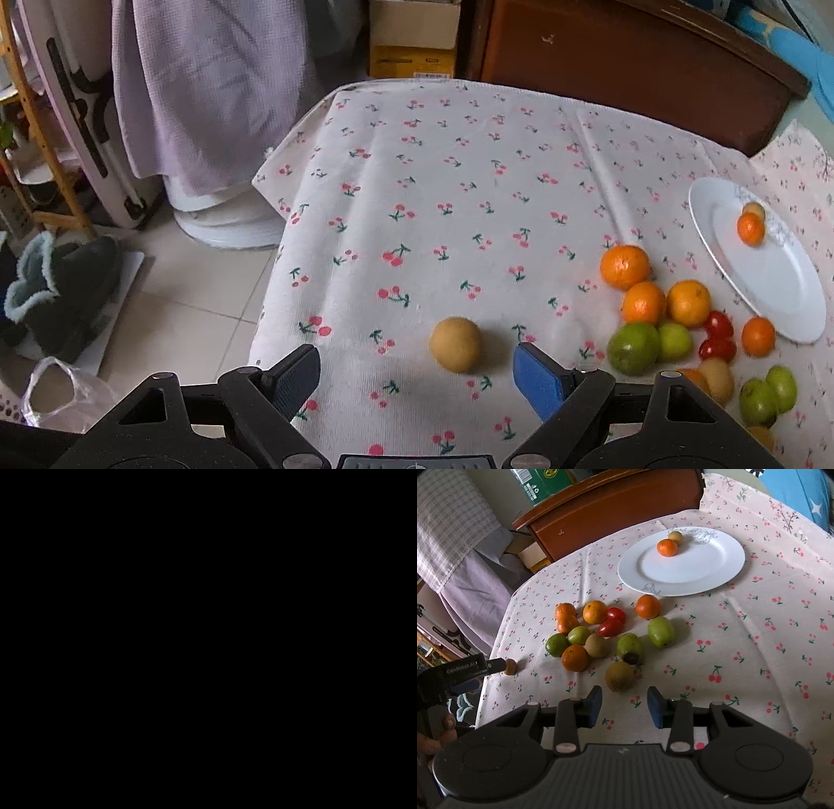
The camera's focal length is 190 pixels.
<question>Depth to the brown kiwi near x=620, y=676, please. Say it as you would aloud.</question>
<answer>eighteen centimetres</answer>
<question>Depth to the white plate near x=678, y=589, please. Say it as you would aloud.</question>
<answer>twenty-two centimetres</answer>
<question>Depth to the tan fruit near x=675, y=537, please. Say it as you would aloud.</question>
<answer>twenty-eight centimetres</answer>
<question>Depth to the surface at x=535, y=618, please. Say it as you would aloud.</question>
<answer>thirty-four centimetres</answer>
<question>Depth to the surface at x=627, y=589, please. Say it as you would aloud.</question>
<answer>twenty-eight centimetres</answer>
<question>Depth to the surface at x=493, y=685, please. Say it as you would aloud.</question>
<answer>twenty-seven centimetres</answer>
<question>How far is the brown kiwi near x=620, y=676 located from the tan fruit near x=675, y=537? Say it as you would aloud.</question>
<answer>twenty-five centimetres</answer>
